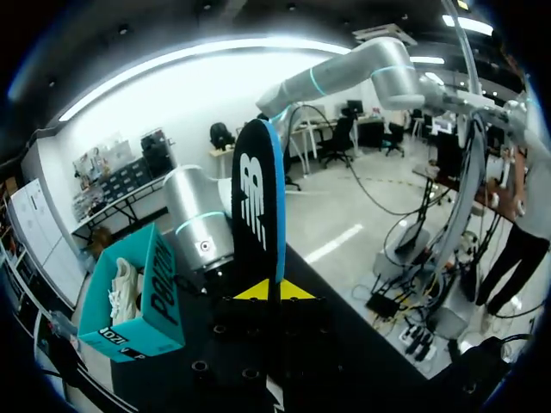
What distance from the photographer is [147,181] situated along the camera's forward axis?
2079 millimetres

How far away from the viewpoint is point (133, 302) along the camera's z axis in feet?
1.26

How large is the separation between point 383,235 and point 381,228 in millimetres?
105

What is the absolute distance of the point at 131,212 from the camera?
2440mm

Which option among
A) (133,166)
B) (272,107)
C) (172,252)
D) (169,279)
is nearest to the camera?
(169,279)

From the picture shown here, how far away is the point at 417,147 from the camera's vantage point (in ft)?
11.89

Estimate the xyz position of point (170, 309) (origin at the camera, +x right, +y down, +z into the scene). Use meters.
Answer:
(-0.269, 0.249, 0.357)

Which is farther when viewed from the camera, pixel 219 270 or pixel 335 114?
pixel 335 114

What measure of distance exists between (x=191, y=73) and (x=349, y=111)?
2.60 metres

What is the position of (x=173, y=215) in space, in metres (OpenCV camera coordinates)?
(-0.182, 0.007, 0.285)

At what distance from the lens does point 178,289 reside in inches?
18.50

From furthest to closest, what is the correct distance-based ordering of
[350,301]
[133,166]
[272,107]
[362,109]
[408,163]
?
[362,109], [408,163], [133,166], [350,301], [272,107]

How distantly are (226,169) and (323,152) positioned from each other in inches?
79.33

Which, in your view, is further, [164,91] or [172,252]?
[164,91]

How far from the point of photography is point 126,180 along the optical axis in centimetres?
188.6

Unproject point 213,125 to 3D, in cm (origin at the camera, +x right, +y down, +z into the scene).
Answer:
(-103.8, -141.6, 259.9)

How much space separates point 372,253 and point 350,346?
1236 mm

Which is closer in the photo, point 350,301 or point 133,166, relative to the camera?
point 350,301

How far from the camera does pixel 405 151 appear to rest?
3.43 metres

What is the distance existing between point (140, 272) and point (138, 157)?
2.56 m

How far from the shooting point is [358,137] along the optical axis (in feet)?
12.28

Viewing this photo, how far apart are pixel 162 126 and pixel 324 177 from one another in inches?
106.43

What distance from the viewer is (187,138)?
2486mm
